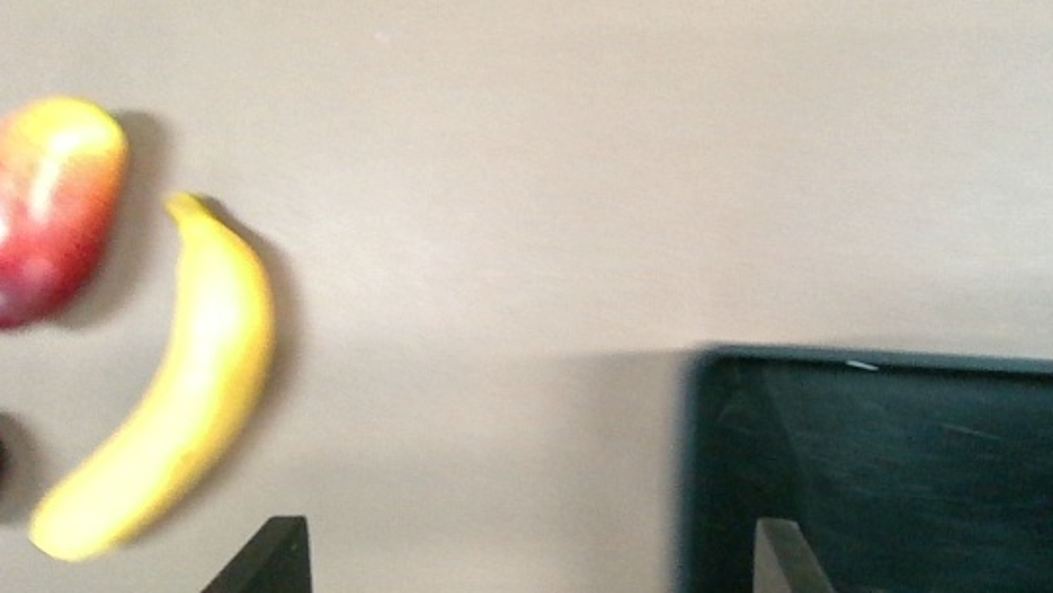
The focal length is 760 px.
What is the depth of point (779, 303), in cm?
34.3
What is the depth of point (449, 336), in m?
0.366
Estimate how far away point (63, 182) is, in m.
0.353
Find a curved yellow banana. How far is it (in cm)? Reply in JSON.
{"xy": [194, 410], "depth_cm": 34.8}
